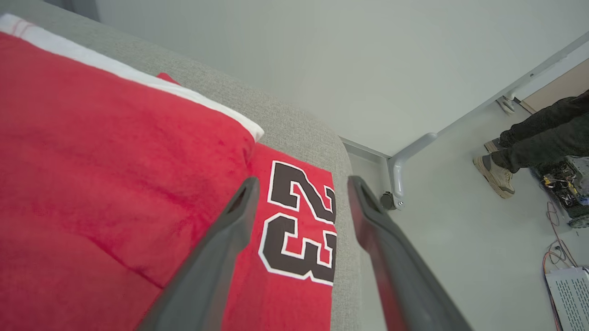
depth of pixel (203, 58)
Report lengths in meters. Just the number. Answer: 0.549
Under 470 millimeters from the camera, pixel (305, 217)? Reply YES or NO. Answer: YES
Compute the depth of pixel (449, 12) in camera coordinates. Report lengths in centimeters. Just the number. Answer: 43.8
